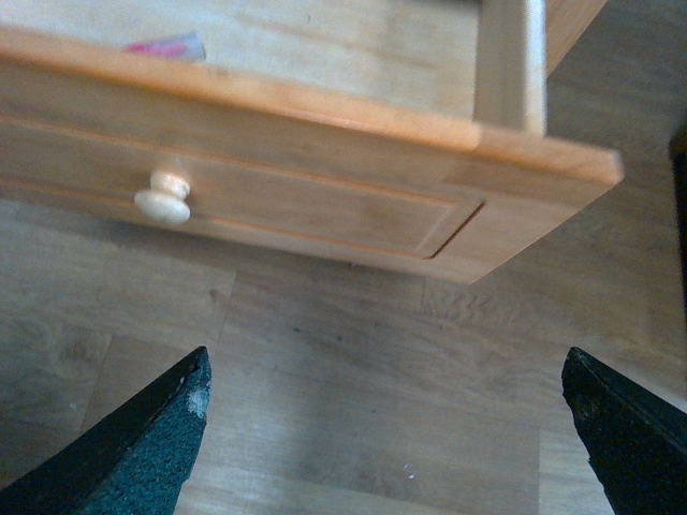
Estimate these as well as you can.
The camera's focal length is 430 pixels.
Using the camera on my hand, how far up or down is the pink marker located at (x=162, y=46) from where I point? Answer in mm. Answer in a sentence.
The gripper-frame vertical offset from the gripper line to the pink marker located at (x=162, y=46) comes out to 54 mm up.
Teleop check — nudging the hand 100 mm forward, would it still be short of the pink marker located at (x=162, y=46)?
yes
How far laterally do the gripper fingers have to travel to be aligned with the pink marker located at (x=162, y=46)? Answer in mm. Answer in a sentence.
I need to move sideways to line up with the pink marker located at (x=162, y=46), and the move is 124 mm to the left.
